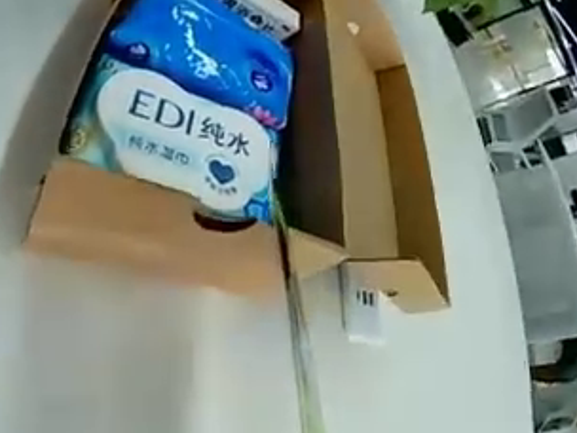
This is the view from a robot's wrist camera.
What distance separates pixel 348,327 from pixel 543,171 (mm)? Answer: about 848 millimetres
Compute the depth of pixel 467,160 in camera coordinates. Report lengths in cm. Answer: about 78.2 centimetres
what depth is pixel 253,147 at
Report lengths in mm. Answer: about 239 millimetres
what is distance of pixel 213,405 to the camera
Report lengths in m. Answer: about 0.223 metres
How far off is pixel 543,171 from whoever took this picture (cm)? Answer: about 88.4 centimetres
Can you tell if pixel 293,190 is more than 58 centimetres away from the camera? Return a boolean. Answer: false
